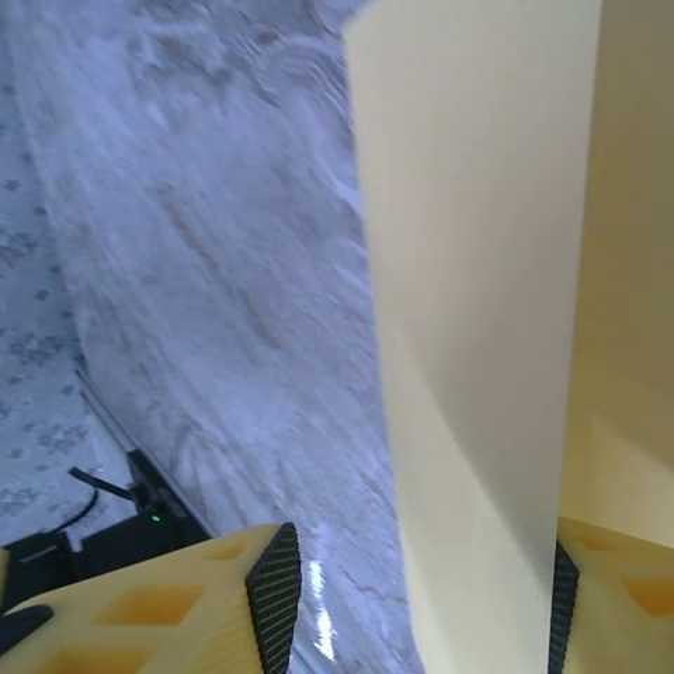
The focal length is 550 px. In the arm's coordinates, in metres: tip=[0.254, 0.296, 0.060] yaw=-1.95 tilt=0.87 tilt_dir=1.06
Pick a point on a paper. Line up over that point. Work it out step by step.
Paper: at (489, 281)
Spot straight below the gripper: (570, 449)
Offset right in the picture ~ -0.024 m
Offset up in the picture ~ 0.034 m
Picture right, in the arm's axes = (cos(yaw), sin(yaw)) = (cos(-1.95), sin(-1.95)) = (-0.370, -0.929)
Picture up, in the arm's axes = (-sin(yaw), cos(yaw)) = (0.929, -0.370)
Move = offset right * picture right + offset up * picture up = -0.024 * (-0.370, -0.929) + 0.034 * (0.929, -0.370) = (0.040, 0.010) m
New position = tip + move = (0.254, 0.296) + (0.040, 0.010) = (0.294, 0.306) m
Distance to move = sqrt(0.040**2 + 0.010**2) = 0.041 m
Already lined up (within 0.02 m)? 0.041 >= 0.02, so no
